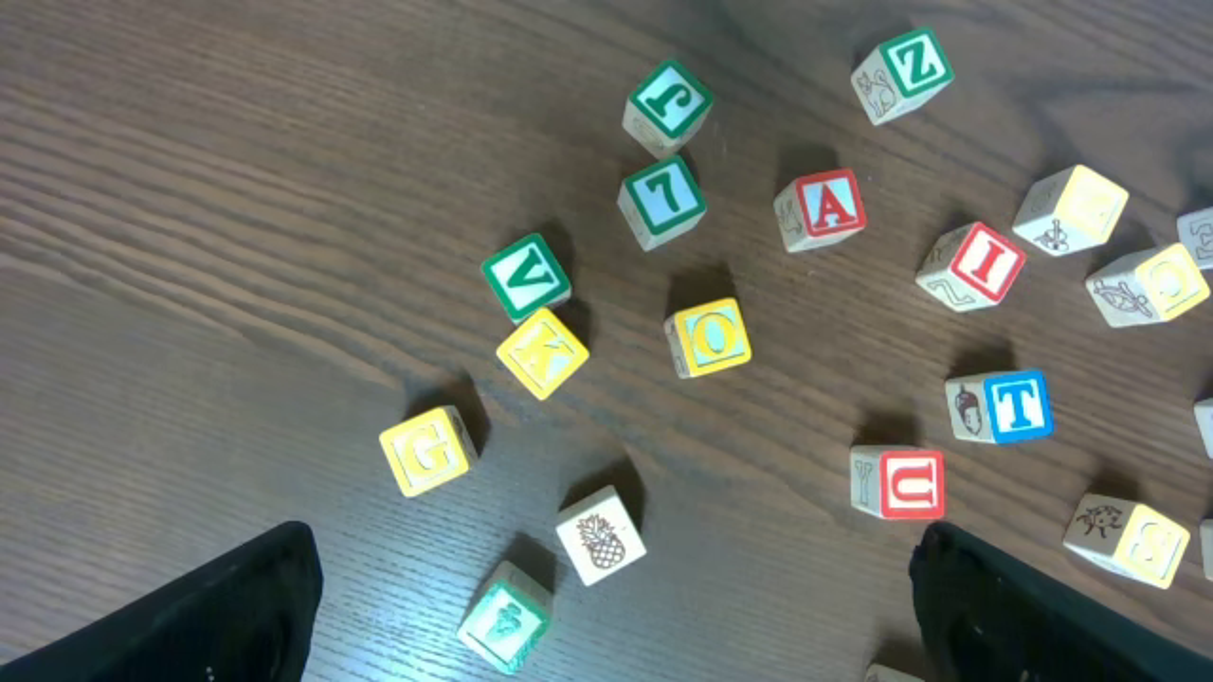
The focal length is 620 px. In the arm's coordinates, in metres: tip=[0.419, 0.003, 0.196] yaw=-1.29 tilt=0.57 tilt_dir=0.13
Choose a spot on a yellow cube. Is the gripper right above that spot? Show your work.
Yellow cube: pixel (541, 351)
Where the gripper would land: (567, 457)
Offset right in the image ~ -0.013 m
Offset up in the image ~ 0.049 m
Image right, in the arm's axes = (cos(yaw), sin(yaw)) = (cos(-1.29), sin(-1.29)) = (0.277, -0.961)
Image up, in the arm's axes = (-sin(yaw), cos(yaw)) = (0.961, 0.277)
Move = offset right * image right + offset up * image up = -0.013 * (0.277, -0.961) + 0.049 * (0.961, 0.277) = (0.043, 0.026) m
Goal = tip + move = (0.419, 0.003) + (0.043, 0.026) = (0.462, 0.029) m
Distance to move = sqrt(0.043**2 + 0.026**2) = 0.050 m
Lined up (within 0.02 m)? 0.050 >= 0.02, so no
